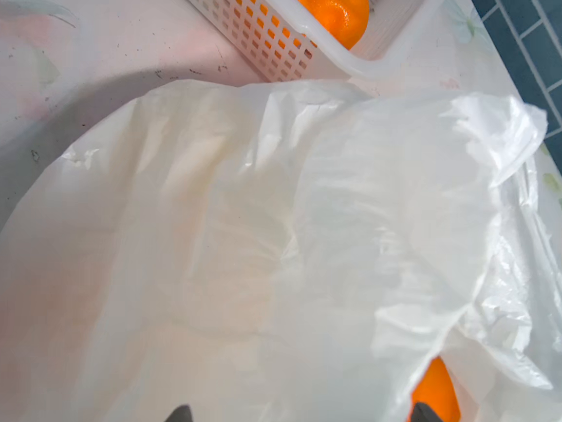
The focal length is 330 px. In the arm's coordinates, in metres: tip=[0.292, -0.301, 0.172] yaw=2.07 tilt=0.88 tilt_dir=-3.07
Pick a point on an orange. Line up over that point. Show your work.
Orange: pixel (339, 5)
Spot straight below the gripper: (200, 365)
Error right in the picture ≈ 0.082 m
Error up in the picture ≈ 0.279 m
Picture right, in the arm's axes = (cos(yaw), sin(yaw)) = (cos(2.07), sin(2.07)) = (-0.479, 0.878)
Picture up, in the arm's axes = (-sin(yaw), cos(yaw)) = (-0.878, -0.479)
Move = error right * picture right + error up * picture up = 0.082 * (-0.479, 0.878) + 0.279 * (-0.878, -0.479) = (-0.284, -0.062) m
New position = tip + move = (0.292, -0.301) + (-0.284, -0.062) = (0.008, -0.363) m
Distance to move = sqrt((-0.284)^2 + (-0.062)^2) = 0.291 m
Lined up to begin with (within 0.02 m)? 0.291 >= 0.02, so no
